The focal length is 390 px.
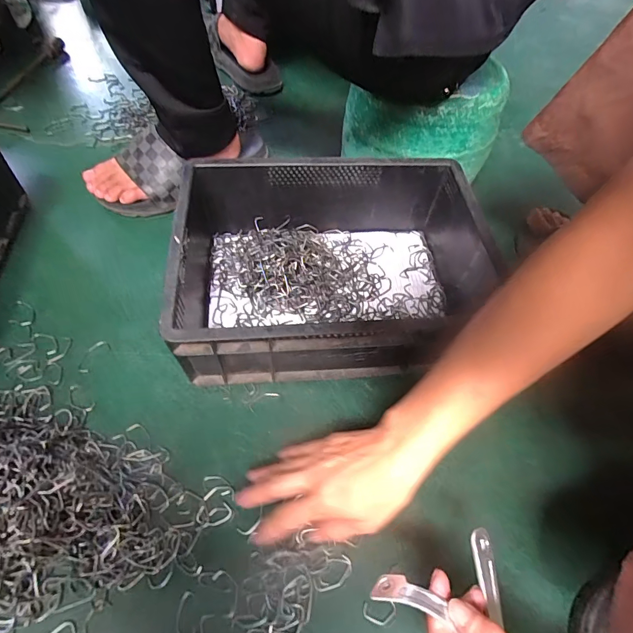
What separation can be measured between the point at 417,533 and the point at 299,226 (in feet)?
1.30

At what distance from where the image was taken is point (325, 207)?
20.95 inches

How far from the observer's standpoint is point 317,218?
54.5 centimetres

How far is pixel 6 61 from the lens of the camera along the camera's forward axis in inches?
29.51

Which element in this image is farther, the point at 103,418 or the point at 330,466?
the point at 103,418

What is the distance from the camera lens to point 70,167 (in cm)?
61.8

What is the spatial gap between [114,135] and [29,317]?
0.36 metres

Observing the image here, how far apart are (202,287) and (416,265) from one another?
0.29m

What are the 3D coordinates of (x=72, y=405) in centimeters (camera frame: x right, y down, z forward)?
(-25.6, 9.3, 41.0)

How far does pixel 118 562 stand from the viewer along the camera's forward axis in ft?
1.10

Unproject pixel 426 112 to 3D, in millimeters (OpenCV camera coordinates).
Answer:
(138, -256, 497)

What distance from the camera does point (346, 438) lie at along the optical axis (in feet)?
1.07

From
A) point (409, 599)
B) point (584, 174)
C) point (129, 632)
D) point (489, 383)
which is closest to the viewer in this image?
point (409, 599)

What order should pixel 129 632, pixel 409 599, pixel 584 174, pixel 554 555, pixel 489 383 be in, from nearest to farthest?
pixel 409 599
pixel 489 383
pixel 129 632
pixel 554 555
pixel 584 174

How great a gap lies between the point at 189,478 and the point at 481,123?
21.55 inches

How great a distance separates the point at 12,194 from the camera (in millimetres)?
528

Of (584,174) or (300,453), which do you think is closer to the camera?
(300,453)

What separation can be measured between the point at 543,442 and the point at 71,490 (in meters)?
0.47

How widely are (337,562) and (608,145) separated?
46.4cm

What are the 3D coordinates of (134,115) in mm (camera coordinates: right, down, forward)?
(-318, -351, 689)

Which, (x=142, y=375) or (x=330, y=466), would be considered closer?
(x=330, y=466)

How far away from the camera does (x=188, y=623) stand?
321 mm

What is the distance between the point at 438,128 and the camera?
507mm
